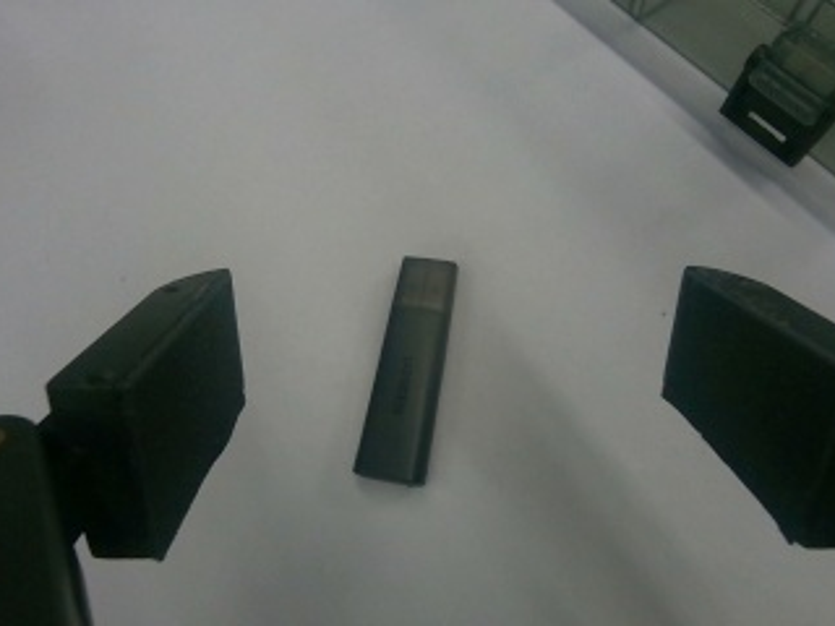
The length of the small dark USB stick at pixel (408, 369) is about 6.1 centimetres.
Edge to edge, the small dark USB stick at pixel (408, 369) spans 1.6 centimetres.
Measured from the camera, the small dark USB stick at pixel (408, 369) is 14.7 centimetres away.
